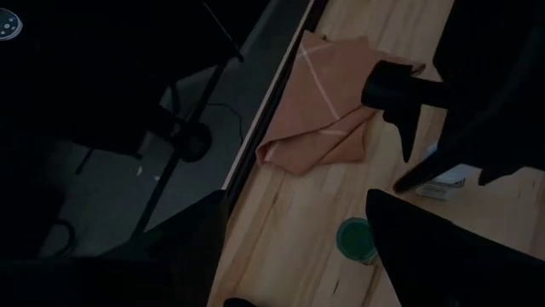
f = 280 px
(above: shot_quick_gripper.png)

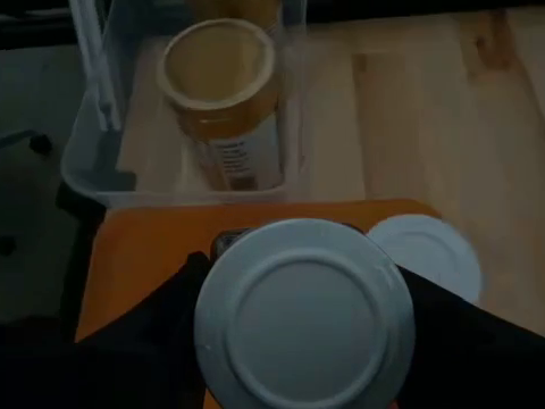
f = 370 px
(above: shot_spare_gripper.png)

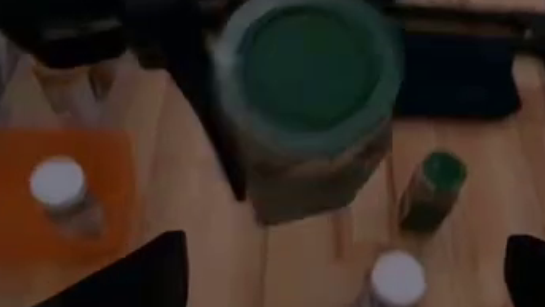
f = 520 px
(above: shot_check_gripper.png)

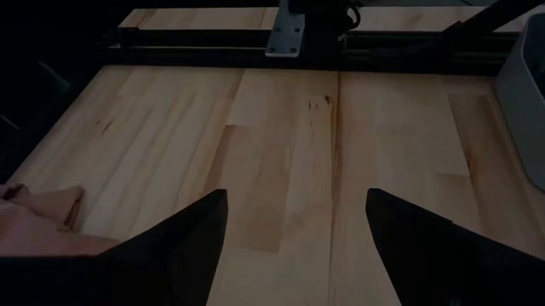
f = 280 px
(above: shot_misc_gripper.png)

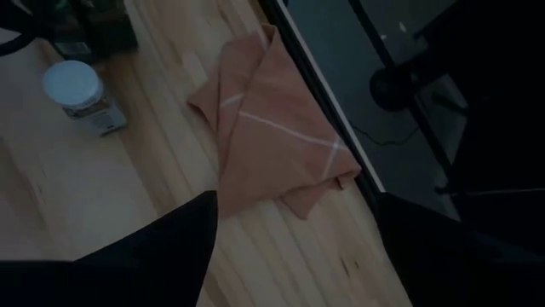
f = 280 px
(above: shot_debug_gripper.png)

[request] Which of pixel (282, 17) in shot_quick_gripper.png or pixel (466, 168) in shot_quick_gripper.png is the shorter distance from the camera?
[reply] Pixel (466, 168) in shot_quick_gripper.png
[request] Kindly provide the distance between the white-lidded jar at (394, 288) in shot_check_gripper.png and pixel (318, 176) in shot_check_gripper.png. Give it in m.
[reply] 0.328 m
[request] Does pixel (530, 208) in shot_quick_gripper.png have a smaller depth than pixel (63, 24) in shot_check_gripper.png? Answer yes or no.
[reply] No
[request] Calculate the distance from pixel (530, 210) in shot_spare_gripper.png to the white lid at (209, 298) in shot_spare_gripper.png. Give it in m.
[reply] 0.262 m
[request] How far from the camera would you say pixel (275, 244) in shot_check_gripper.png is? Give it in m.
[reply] 0.558 m
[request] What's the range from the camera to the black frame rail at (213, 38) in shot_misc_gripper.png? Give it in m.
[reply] 0.456 m
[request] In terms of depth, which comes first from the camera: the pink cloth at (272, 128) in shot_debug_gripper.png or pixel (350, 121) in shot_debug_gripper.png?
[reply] The pink cloth at (272, 128) in shot_debug_gripper.png
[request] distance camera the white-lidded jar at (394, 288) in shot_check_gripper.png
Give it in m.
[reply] 0.425 m
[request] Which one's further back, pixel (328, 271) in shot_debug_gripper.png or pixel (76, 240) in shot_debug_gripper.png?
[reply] Pixel (328, 271) in shot_debug_gripper.png
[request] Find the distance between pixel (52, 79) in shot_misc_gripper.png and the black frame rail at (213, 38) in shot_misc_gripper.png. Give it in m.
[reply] 0.248 m
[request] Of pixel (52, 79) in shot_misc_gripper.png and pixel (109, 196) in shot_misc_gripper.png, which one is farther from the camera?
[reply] Pixel (52, 79) in shot_misc_gripper.png
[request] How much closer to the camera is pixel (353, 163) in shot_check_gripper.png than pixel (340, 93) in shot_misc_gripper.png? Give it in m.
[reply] 0.244 m
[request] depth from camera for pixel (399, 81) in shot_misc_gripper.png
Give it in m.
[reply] 0.374 m
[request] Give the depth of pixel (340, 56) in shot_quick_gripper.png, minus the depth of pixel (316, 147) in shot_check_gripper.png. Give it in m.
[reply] 0.364 m
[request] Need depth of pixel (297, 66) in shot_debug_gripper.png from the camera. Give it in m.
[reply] 0.434 m
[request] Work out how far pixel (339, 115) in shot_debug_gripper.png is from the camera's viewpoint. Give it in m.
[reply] 0.427 m
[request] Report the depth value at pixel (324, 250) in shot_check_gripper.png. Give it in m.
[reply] 0.556 m
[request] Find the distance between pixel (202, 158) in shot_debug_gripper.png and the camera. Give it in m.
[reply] 0.381 m
